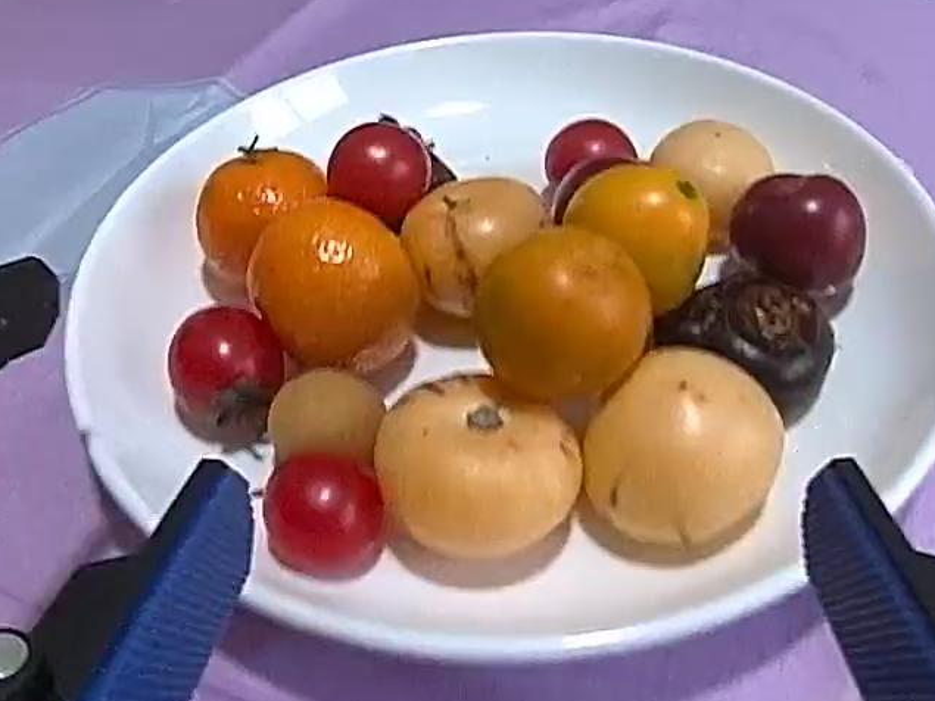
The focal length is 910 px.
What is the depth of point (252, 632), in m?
0.192
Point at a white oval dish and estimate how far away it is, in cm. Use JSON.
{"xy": [485, 100], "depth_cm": 34.5}
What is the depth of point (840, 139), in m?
0.291
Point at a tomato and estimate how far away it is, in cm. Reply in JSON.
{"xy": [321, 507], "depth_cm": 18.8}
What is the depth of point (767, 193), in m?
0.254
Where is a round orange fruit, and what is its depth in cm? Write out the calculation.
Location: (558, 307)
Edges: (477, 326), (650, 300)
Size in the image = √((650 − 477)² + (326 − 300)²) = 175 px
Physical size ≈ 3.8 cm
Depth = focal length × physical size ÷ size in the image = 910 × 3.8 ÷ 175 = 19.8 cm
